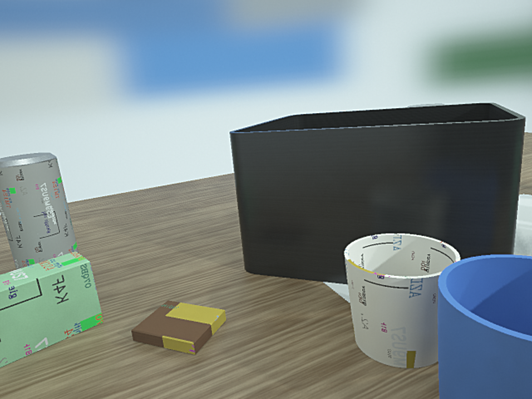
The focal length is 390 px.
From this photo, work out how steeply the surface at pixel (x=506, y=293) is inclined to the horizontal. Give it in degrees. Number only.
88
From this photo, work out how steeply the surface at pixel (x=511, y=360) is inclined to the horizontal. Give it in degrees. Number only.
89
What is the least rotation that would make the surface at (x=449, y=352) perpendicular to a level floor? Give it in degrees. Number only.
2
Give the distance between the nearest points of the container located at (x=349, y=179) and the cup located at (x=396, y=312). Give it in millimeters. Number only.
32
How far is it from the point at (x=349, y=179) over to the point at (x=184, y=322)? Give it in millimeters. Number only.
171
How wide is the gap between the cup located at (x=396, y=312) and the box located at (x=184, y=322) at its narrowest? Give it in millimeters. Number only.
98
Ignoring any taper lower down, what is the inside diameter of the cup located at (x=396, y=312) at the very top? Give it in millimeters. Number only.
65
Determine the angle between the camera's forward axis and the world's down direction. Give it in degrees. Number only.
75
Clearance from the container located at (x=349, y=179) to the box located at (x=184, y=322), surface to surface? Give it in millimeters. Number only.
78
